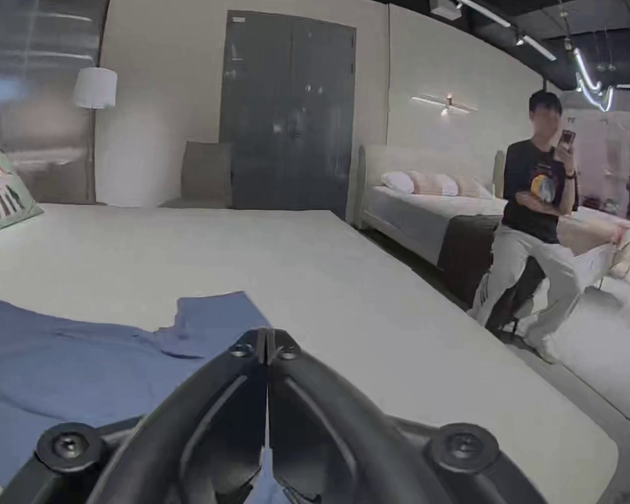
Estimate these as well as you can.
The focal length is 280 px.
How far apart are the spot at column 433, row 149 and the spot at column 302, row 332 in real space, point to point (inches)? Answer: I get 134.7 in.
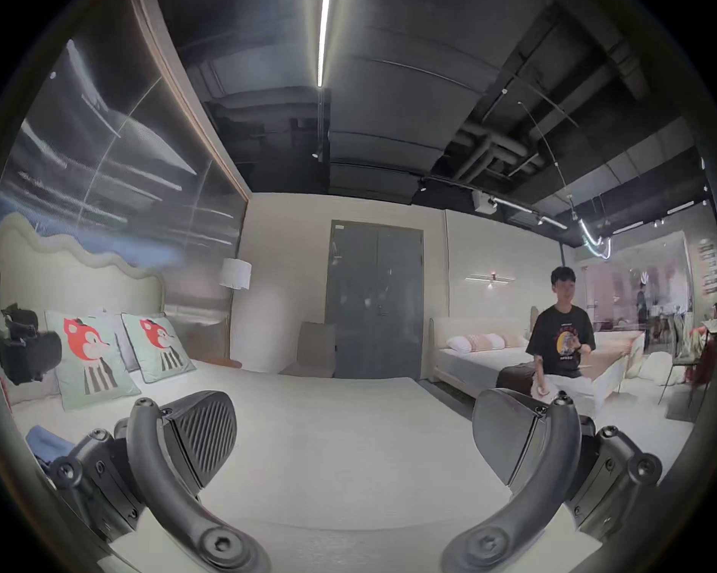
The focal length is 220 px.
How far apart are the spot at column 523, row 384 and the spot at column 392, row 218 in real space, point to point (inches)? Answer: I get 110.9 in.
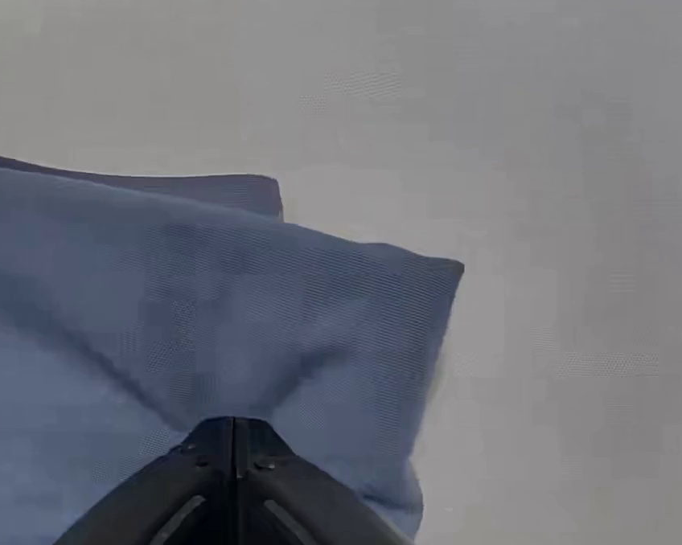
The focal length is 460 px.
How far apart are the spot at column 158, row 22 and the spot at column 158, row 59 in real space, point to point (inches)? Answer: I get 2.2 in.
